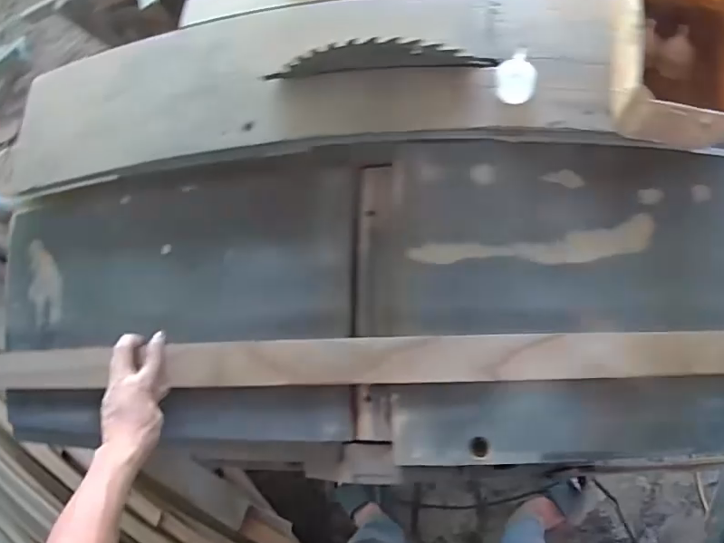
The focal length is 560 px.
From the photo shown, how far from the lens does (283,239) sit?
65.4 centimetres

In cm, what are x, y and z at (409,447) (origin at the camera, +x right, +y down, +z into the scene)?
(4.8, 19.3, 59.5)

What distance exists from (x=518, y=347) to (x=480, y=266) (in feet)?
0.332

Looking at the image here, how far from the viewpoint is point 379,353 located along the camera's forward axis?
598 mm

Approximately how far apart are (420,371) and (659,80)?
0.420 metres

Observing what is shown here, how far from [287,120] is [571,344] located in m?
0.411

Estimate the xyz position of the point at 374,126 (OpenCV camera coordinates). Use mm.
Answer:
(8, -166, 629)

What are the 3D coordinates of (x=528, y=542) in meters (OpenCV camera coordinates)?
(0.334, 0.581, 1.052)

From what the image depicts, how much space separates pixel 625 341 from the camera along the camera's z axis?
533 millimetres

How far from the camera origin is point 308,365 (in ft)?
2.015

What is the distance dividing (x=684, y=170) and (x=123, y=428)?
0.694m

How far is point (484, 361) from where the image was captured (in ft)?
1.879

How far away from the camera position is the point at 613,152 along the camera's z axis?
58.9cm

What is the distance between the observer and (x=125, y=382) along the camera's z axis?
1.950 ft

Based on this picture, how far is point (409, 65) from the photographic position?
59.5 centimetres

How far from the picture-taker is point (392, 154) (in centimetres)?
63.5
